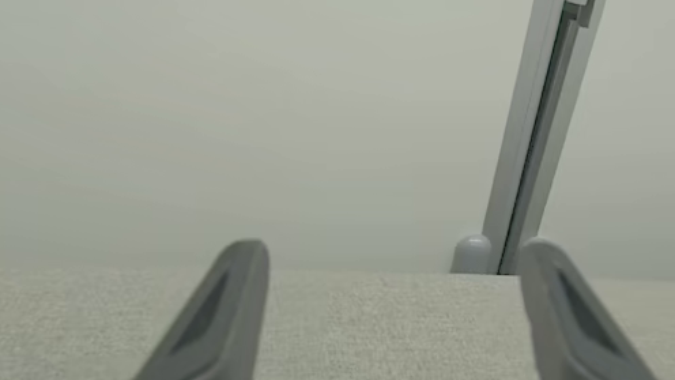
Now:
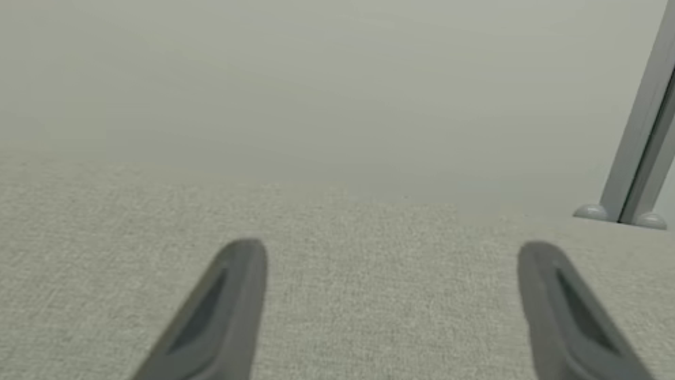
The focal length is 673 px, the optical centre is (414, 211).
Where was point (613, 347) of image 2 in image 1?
on the gripper
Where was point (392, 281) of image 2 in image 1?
out of view
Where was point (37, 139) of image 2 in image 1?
out of view
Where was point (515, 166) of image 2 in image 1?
[385, 205]
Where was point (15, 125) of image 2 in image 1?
out of view
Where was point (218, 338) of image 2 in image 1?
on the gripper
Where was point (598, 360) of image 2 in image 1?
on the gripper
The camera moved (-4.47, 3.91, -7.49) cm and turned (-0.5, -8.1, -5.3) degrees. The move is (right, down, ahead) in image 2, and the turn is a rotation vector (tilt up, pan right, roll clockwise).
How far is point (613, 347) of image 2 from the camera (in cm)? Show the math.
Same point in image 1: it moves with the camera, so can't triangulate
Estimated depth ≈ 8.4 cm
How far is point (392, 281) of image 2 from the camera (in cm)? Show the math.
Same point in image 1: out of view, so can't triangulate
Estimated depth ≈ 34.8 cm
